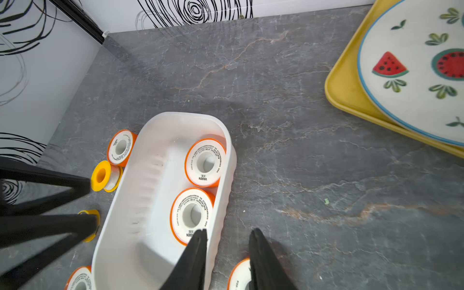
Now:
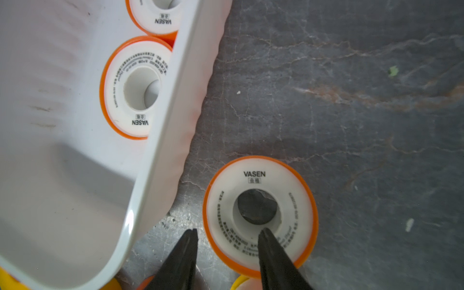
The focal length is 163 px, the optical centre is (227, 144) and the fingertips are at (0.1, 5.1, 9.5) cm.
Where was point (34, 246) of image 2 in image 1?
out of view
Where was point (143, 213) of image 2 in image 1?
out of view
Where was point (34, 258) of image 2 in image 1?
out of view
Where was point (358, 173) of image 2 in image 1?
[319, 267]
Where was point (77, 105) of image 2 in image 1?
[151, 217]
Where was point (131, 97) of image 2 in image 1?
[185, 219]
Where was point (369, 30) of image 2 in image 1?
[309, 177]
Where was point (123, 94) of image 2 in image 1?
[182, 217]
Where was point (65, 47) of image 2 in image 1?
[149, 185]
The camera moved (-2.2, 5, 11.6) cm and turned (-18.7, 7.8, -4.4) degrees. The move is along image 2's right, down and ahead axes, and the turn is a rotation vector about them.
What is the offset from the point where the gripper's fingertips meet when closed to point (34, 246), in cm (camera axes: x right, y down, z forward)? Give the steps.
Same point in image 1: out of view, so can't triangulate
Depth by eye ≈ 11.7 cm
Right of the camera ≈ -13.9 cm
Down from the camera ≈ 6.9 cm
Offset = (right, down, depth) - fingertips = (-13.9, 6.9, 11.7) - (0.1, 5.1, 9.5) = (-14.0, 1.8, 2.2) cm
Would the fingertips close on that exact spot? no
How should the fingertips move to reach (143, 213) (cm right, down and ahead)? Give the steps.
Same point in image 1: out of view, so can't triangulate
Depth by eye ≈ 8.1 cm
Right of the camera ≈ -4.2 cm
Down from the camera ≈ 3.2 cm
Offset = (right, down, depth) - fingertips = (-4.2, 3.2, 8.1) - (0.1, 5.1, 9.5) = (-4.3, -1.9, -1.4) cm
Would the fingertips close on that exact spot? no
